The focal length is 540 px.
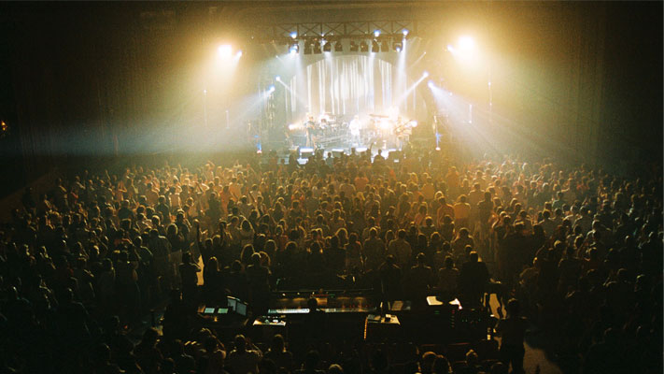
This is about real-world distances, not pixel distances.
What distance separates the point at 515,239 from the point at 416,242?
1.67 metres

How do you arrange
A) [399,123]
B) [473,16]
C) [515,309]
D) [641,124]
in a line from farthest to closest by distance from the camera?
[399,123] → [473,16] → [641,124] → [515,309]

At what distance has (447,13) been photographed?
2188 centimetres

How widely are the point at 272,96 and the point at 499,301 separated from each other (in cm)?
2561

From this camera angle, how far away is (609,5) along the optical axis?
719 inches

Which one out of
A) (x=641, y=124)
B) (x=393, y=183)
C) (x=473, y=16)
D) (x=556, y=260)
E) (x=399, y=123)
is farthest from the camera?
(x=399, y=123)

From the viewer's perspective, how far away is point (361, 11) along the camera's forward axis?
23891 millimetres

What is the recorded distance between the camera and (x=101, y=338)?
6223mm

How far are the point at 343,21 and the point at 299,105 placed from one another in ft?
57.0

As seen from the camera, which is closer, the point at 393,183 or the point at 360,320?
the point at 360,320

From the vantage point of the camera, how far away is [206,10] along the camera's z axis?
66.8 feet

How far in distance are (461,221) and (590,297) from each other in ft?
15.1

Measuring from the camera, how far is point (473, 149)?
86.7 ft

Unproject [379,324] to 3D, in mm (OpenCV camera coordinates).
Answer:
(630, 1821, 7074)

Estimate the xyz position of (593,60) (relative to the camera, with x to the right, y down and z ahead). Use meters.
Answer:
(9.16, -4.43, 18.75)

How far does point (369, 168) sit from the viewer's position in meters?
17.7

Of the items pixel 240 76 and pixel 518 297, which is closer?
pixel 518 297

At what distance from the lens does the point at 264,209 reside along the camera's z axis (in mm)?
12492

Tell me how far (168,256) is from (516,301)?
6158mm

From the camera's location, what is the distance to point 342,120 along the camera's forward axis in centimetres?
3694

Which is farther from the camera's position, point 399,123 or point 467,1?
point 399,123

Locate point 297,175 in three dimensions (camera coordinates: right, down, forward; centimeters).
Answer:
(-104, -35, 1612)

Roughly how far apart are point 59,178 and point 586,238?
15.6 m
